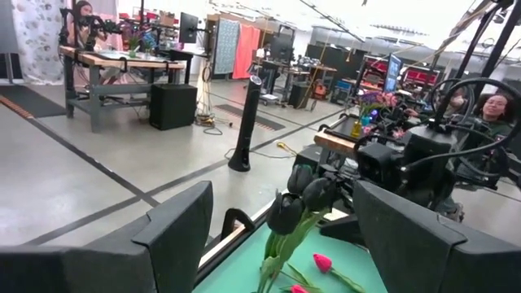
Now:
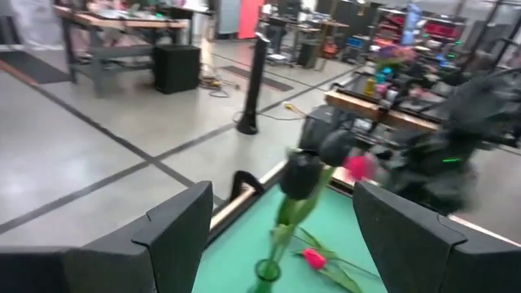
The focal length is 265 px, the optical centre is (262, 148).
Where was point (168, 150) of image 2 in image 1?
[160, 186]
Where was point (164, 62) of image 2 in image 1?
[160, 99]
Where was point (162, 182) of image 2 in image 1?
hidden
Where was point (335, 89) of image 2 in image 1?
[324, 130]
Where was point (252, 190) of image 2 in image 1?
[243, 227]
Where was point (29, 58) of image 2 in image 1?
[28, 92]
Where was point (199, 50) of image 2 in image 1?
[195, 89]
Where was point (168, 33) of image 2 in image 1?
[166, 73]
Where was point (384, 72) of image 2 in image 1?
[371, 114]
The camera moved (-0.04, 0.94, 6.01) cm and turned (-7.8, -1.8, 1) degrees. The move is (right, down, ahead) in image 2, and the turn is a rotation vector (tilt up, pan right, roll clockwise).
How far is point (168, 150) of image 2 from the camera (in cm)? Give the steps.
Same point in image 1: (160, 186)
Lens distortion: small
With the camera's turn undone = (160, 186) rotated by (7.8, 1.8, -1) degrees = (171, 151)
Shift in x = 171 - 168 = 3 px, too small to triangulate
Depth ≈ 239.5 cm
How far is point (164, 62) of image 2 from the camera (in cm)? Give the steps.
Same point in image 1: (160, 99)
Lens distortion: small
With the camera's turn undone = (160, 99) rotated by (7.8, 1.8, -1) degrees = (165, 63)
Shift in x = 165 - 164 = 1 px, too small to triangulate
Depth ≈ 332.5 cm
